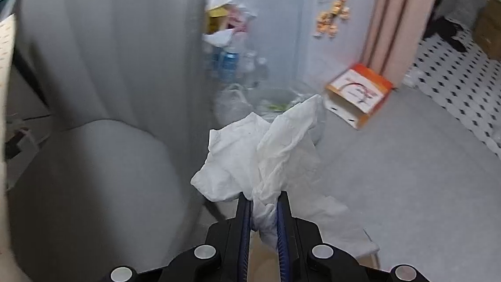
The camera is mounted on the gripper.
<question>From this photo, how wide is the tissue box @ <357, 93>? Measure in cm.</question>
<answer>I'd estimate 22.4 centimetres.</answer>
